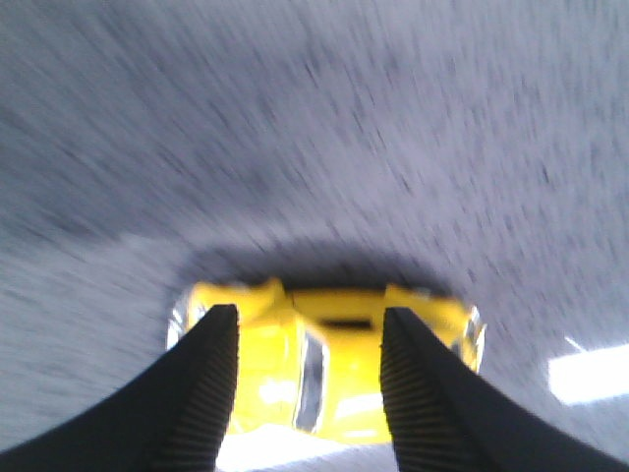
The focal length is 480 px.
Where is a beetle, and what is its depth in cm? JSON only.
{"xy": [334, 365], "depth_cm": 16.3}
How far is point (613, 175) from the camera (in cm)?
21.7
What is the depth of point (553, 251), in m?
0.21
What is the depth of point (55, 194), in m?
0.16
